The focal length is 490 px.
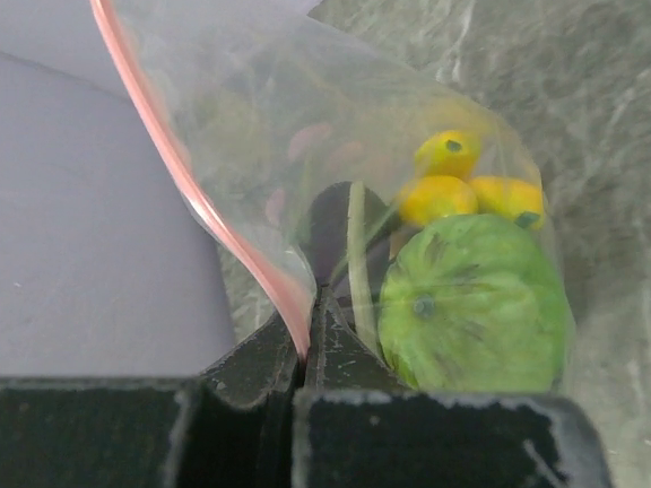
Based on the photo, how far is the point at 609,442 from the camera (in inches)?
12.72

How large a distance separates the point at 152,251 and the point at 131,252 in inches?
0.96

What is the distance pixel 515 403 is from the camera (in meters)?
0.033

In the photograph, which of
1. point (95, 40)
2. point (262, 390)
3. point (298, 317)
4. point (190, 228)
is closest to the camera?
point (262, 390)

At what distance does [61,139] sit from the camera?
0.499 m

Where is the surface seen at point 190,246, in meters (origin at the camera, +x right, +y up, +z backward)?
(-0.158, -0.003, -0.574)

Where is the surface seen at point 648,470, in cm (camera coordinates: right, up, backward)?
(20.8, -14.6, -30.9)

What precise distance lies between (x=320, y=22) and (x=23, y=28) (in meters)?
0.284

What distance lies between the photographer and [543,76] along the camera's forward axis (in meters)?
0.364

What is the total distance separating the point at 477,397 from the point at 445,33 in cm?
43.6

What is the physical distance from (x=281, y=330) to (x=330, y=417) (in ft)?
0.239

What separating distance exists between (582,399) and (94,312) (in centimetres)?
41.3

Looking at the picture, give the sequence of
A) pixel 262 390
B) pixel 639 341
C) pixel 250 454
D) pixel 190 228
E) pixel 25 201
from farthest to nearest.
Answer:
pixel 190 228 > pixel 25 201 > pixel 639 341 > pixel 262 390 > pixel 250 454

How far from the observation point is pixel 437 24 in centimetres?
42.0

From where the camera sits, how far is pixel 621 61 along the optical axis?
0.333 meters

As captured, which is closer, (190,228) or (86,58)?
(86,58)

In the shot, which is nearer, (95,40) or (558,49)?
(558,49)

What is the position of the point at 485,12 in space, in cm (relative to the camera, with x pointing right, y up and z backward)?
(13.2, 19.0, -39.4)

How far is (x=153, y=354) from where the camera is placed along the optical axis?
48.5 centimetres

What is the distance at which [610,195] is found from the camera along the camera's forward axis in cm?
33.2

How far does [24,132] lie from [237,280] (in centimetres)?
25.4

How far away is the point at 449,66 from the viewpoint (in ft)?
1.346

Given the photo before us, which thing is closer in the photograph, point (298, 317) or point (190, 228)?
point (298, 317)
